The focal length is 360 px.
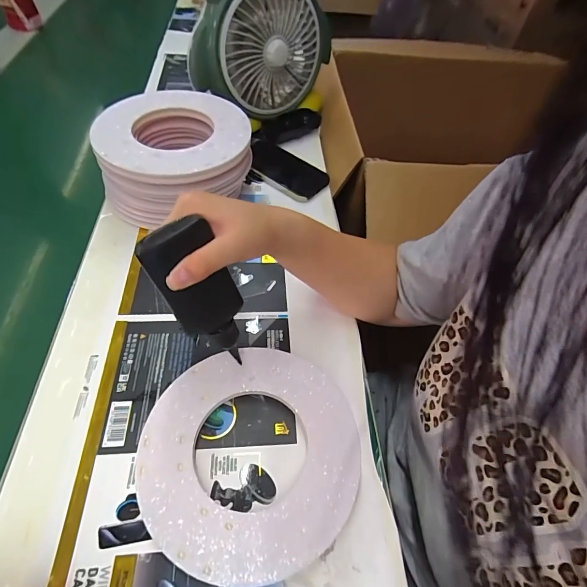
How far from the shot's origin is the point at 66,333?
1.334ft

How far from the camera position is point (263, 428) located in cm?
35.6

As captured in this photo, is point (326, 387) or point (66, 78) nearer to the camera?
point (326, 387)

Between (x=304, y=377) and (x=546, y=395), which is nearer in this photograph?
(x=546, y=395)

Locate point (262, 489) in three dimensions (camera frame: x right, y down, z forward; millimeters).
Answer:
(-28, 176, 325)

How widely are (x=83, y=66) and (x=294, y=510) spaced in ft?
4.261

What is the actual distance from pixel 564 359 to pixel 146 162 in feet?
1.444

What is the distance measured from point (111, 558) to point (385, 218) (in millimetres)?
527

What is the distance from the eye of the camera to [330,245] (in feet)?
1.206

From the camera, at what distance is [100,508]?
12.03 inches

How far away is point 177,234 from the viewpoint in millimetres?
253

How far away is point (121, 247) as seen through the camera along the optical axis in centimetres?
48.1

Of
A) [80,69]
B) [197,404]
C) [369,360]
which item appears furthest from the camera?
[80,69]

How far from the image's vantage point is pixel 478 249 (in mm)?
312

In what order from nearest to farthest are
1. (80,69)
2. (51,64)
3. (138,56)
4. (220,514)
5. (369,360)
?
(220,514) → (369,360) → (51,64) → (80,69) → (138,56)

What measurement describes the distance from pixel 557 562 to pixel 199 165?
0.459 metres

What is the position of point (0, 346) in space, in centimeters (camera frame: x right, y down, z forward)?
(-60.2, 11.0, 74.1)

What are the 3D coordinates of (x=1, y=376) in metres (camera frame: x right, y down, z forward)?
(-0.585, 0.166, 0.724)

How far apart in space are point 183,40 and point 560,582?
3.655 ft

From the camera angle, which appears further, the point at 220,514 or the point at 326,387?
the point at 326,387

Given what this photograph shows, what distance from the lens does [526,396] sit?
0.829 feet

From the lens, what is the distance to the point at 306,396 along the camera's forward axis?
0.359 meters

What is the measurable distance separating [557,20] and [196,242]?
193.1cm
